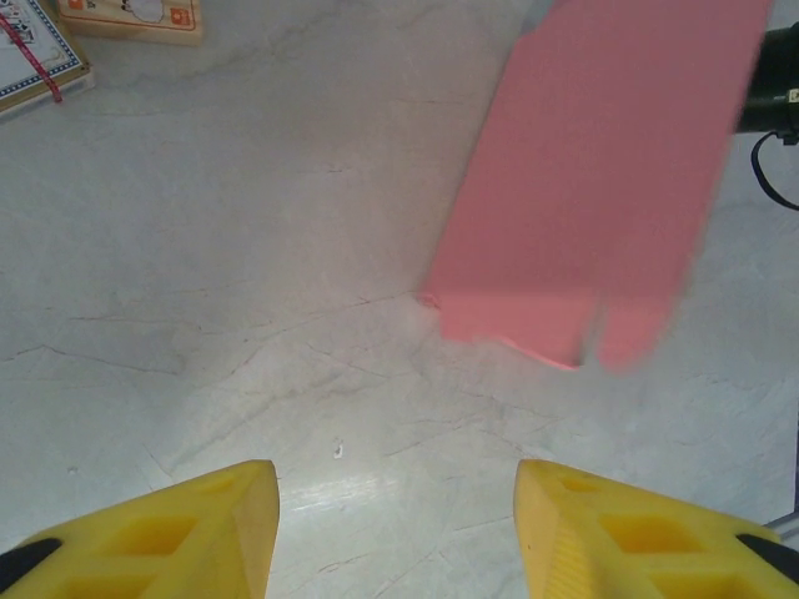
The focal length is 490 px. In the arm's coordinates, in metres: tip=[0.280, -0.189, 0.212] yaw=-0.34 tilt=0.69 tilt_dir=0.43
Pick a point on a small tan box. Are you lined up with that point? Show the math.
Small tan box: at (167, 21)
Going straight down, the gripper lands at: (209, 370)
Gap right in the image ≈ -0.022 m
Gap up in the image ≈ 0.169 m
Image right, in the arm's axes = (cos(yaw), sin(yaw)) = (cos(-0.34), sin(-0.34)) = (0.943, -0.333)
Image up, in the arm's axes = (-sin(yaw), cos(yaw)) = (0.333, 0.943)
Move = gap right × image right + gap up × image up = -0.022 × (0.943, -0.333) + 0.169 × (0.333, 0.943) = (0.036, 0.167) m
Goal = tip + move = (0.280, -0.189) + (0.036, 0.167) = (0.316, -0.022) m
Length of the move = √(0.036² + 0.167²) = 0.171 m
Lined up (within 0.02 m)? 0.171 ≥ 0.02, so no
